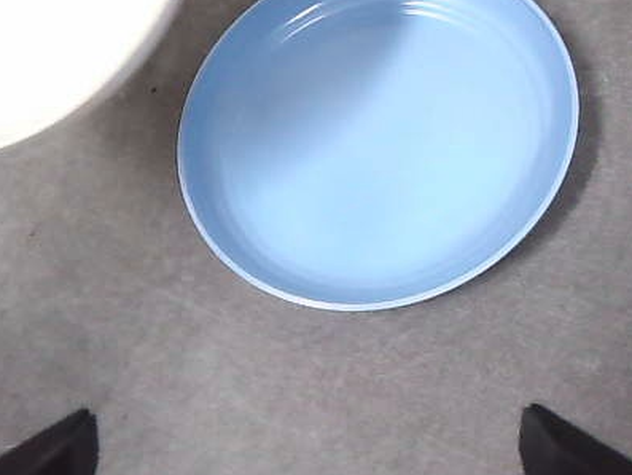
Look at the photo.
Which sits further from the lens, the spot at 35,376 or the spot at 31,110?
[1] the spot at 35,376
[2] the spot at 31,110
[1] the spot at 35,376
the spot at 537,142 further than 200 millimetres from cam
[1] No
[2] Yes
[2] Yes
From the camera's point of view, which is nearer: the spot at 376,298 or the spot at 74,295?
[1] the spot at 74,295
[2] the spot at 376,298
[2] the spot at 376,298
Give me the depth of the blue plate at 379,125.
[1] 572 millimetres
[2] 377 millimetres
[2] 377 millimetres
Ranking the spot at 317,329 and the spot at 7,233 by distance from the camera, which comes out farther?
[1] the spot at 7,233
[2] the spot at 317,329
[1] the spot at 7,233
